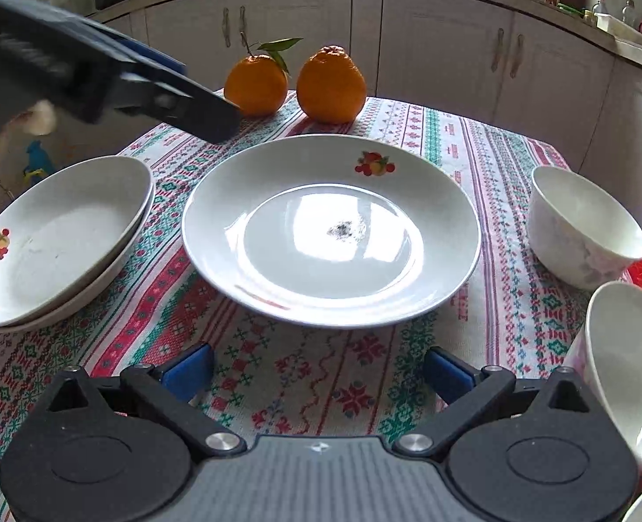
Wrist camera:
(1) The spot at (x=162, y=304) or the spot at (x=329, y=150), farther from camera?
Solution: The more distant is the spot at (x=329, y=150).
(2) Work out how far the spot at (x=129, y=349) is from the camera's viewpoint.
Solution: About 15.0 centimeters.
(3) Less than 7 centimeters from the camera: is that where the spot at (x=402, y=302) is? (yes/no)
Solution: no
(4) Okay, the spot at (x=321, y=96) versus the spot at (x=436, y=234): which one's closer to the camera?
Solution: The spot at (x=436, y=234) is closest.
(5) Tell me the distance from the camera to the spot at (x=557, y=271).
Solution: It's roughly 18.0 centimeters from the lens.
